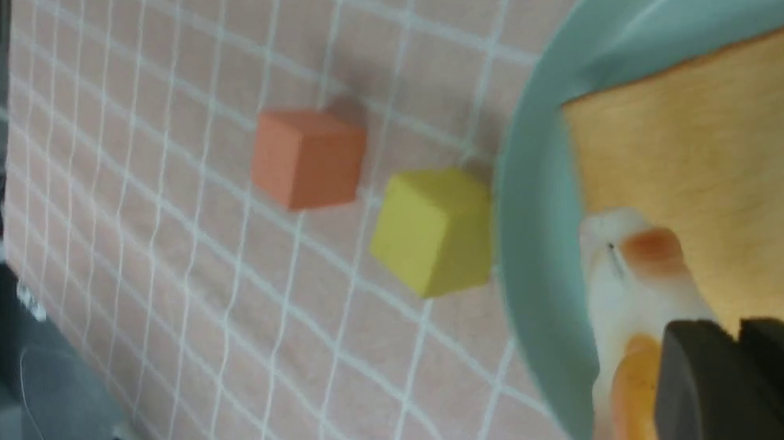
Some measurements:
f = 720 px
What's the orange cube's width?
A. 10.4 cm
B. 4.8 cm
B
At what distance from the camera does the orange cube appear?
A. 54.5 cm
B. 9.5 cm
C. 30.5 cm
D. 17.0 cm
C
